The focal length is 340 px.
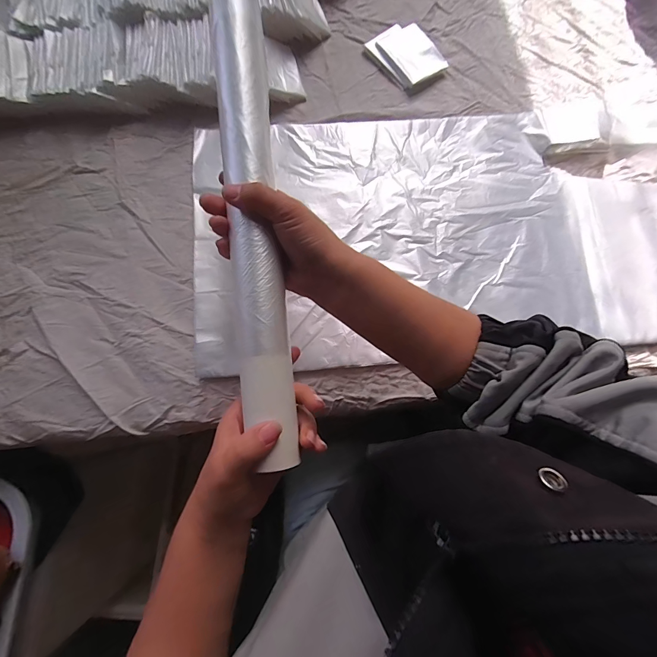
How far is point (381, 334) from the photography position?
286mm

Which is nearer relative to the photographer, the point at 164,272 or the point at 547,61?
the point at 164,272

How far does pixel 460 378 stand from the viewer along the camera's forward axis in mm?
276

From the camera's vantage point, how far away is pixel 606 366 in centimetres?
24.0

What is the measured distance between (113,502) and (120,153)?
0.515 meters

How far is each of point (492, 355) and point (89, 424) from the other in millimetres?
403

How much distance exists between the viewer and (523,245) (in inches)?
16.30

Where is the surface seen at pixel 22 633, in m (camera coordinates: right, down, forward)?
(-0.390, 0.389, 0.439)

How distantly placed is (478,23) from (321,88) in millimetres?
252

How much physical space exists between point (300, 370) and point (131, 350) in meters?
0.185

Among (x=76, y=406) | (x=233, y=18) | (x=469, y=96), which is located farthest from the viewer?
(x=469, y=96)

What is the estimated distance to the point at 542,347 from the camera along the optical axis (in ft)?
0.818

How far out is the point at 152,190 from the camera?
1.368ft

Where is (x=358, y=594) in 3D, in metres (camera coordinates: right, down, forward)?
(0.017, 0.148, 0.191)

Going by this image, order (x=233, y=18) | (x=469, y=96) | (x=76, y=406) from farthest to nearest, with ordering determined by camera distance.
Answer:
(x=469, y=96)
(x=76, y=406)
(x=233, y=18)

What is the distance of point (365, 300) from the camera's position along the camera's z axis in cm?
27.2

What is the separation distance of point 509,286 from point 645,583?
0.347m

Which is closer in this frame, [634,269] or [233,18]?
[233,18]

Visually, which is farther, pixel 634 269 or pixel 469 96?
pixel 469 96

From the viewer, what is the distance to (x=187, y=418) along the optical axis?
370 mm

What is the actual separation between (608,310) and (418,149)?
29.7 centimetres

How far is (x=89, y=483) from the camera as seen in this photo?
50.3cm

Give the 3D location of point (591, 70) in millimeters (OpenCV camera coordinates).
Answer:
(366, -360, 480)
